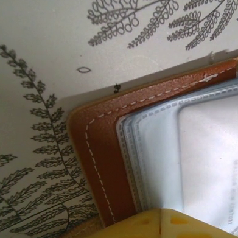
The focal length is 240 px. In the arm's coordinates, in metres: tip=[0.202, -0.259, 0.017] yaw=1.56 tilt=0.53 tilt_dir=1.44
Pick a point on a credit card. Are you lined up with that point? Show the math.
Credit card: pixel (232, 163)
Spot straight below the gripper: (151, 208)
Gap right in the picture: about 0.031 m
Gap up in the picture: about 0.018 m
Picture right, in the arm's axes = (cos(yaw), sin(yaw)) = (cos(1.56), sin(1.56)) = (0.011, 1.000)
Picture up, in the arm's axes = (-sin(yaw), cos(yaw)) = (-1.000, 0.011)
Move = gap right * picture right + gap up * picture up = 0.031 * (0.011, 1.000) + 0.018 * (-1.000, 0.011) = (-0.018, 0.031) m
New position = tip + move = (0.202, -0.259) + (-0.018, 0.031) = (0.184, -0.228) m
Length of the move = sqrt((-0.018)^2 + 0.031^2) = 0.036 m
Lined up (within 0.02 m)? 0.036 >= 0.02, so no
